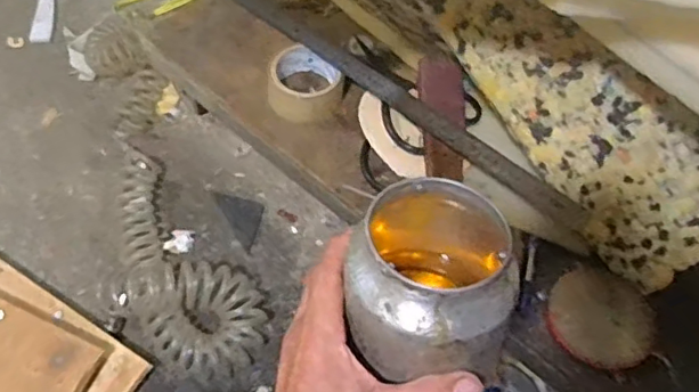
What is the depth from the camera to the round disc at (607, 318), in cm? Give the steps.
Edges: (545, 316), (655, 317)
Actual span across the view ~ 11.2 cm
Apparent span = sqrt((655 - 545)**2 + (317 - 316)**2) = 110 px
Focal length ~ 640 px
Depth = focal length * actual span / apparent span = 640 * 11.2 / 110 = 65.2 cm
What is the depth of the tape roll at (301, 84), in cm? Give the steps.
Edges: (301, 45), (301, 124)
Actual span across the view ~ 10.1 cm
Apparent span = 124 - 45 = 79 px
Depth = focal length * actual span / apparent span = 640 * 10.1 / 79 = 81.8 cm
